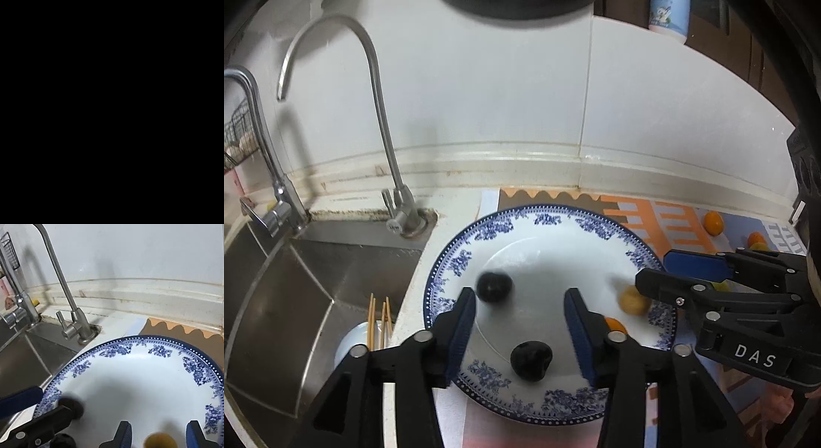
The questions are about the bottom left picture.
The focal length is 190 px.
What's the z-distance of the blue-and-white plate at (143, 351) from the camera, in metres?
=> The estimated depth of the blue-and-white plate at (143, 351) from the camera is 0.23m.
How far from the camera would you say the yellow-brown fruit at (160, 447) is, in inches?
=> The yellow-brown fruit at (160, 447) has a depth from the camera of 5in.
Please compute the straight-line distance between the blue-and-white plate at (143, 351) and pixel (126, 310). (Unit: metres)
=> Pixel (126, 310) lies at a distance from the blue-and-white plate at (143, 351) of about 0.14m.
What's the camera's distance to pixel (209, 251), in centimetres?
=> The distance between the lens and pixel (209, 251) is 20cm.
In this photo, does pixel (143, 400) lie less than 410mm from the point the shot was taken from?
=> yep
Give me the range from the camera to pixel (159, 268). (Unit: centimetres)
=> The range from the camera to pixel (159, 268) is 28cm.
